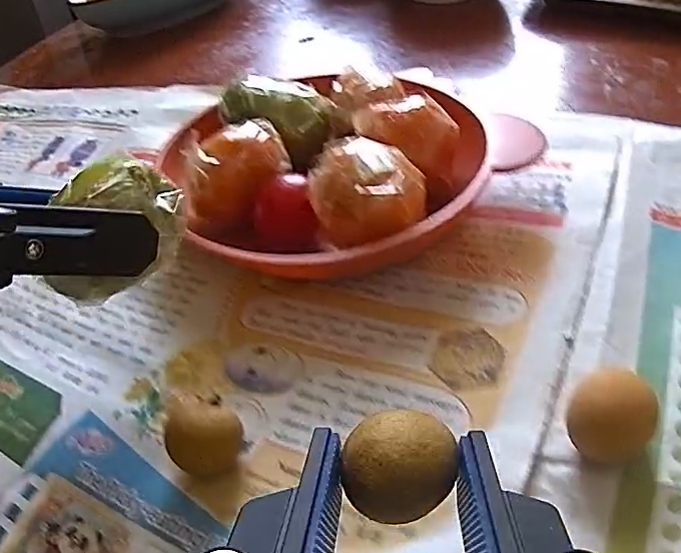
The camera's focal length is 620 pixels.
please estimate depth for the point at [543, 310]
Reply in plain English.

The point at [543, 310] sits about 7.9 inches away.

Determine the distance from the point at [53, 228] to the point at [543, 310]. Reply in plain English.

Around 6.1 inches, point to point.

From where this photo was taken, how far away is the point at [610, 179]? Reply in plain English.

The camera is 9.5 inches from the point at [610, 179].

Of the point at [53, 228] and the point at [86, 380], which has the smaller depth? Reply in plain English.

The point at [53, 228], it seems.

Estimate how far from the lens the point at [242, 376] is. Reply in plain English.

Somewhere near 8.1 inches.

